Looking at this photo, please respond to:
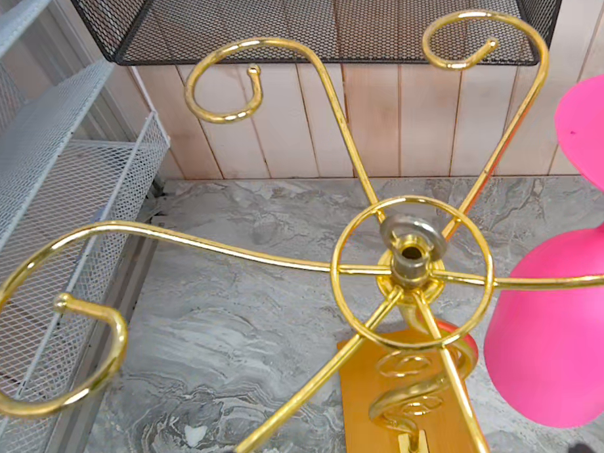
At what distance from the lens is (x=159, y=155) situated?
0.48 metres

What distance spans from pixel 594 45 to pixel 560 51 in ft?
0.12

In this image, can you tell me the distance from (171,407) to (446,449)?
27.3 centimetres

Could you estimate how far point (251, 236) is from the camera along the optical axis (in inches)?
22.88

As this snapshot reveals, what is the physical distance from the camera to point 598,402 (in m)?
0.21

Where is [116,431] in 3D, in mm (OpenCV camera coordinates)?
(-170, 184, 481)

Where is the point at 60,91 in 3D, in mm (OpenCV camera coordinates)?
(-198, -109, 434)

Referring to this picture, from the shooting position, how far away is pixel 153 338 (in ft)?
1.74

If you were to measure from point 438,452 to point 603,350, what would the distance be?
0.784ft

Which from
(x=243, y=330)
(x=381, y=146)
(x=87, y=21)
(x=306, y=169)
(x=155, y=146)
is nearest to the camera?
(x=87, y=21)

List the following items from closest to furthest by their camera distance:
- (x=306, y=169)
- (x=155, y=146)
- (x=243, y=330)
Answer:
(x=155, y=146), (x=243, y=330), (x=306, y=169)

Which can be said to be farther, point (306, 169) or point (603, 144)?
point (306, 169)

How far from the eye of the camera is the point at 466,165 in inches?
23.00

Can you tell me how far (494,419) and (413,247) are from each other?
34.3 centimetres

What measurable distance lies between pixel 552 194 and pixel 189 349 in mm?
472

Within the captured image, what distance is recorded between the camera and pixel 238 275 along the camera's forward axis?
1.814 feet

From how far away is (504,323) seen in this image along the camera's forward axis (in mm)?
230

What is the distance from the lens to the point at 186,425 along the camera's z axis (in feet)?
1.54

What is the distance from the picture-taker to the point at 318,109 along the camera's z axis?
56.0cm

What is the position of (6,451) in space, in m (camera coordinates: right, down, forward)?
(-0.170, 0.126, 0.314)

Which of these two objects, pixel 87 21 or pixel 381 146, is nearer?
pixel 87 21

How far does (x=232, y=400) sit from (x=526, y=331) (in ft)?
1.10
